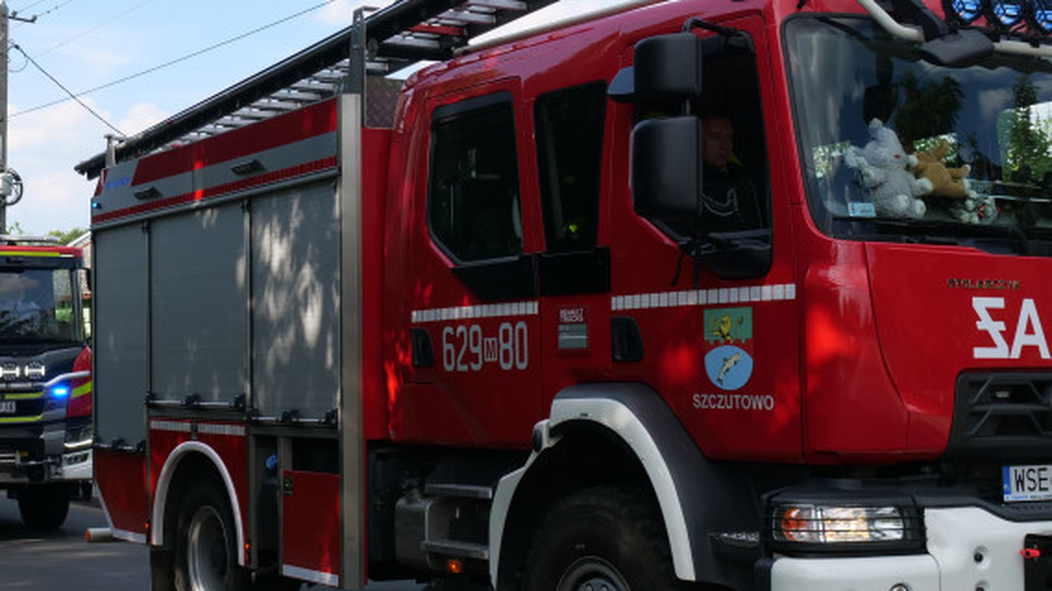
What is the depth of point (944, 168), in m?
5.625
